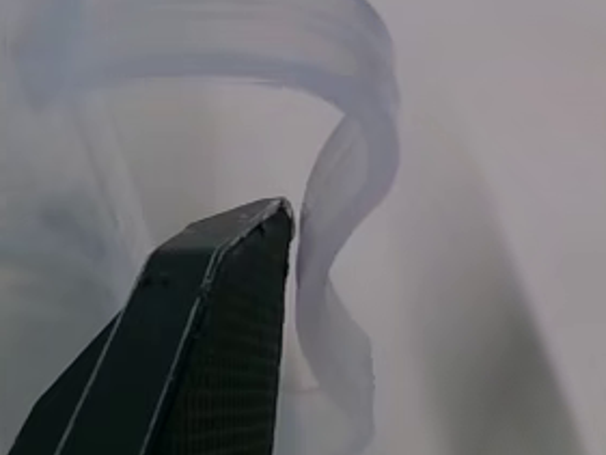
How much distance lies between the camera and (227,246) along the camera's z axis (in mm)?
79

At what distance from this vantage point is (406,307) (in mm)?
156

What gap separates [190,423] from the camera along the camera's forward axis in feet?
0.219

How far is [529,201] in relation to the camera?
6.75 inches

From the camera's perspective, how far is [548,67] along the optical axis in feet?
0.651

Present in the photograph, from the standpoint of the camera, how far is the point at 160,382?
0.065 metres

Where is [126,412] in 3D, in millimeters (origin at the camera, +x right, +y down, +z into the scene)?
(-12, 13, 64)

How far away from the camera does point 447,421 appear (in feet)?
0.468

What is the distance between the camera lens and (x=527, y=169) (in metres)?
0.177

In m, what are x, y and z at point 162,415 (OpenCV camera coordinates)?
(-0.010, 0.013, 0.063)

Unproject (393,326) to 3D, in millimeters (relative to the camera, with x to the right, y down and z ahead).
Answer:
(17, 18, 154)

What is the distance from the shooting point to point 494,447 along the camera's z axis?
14.0 centimetres
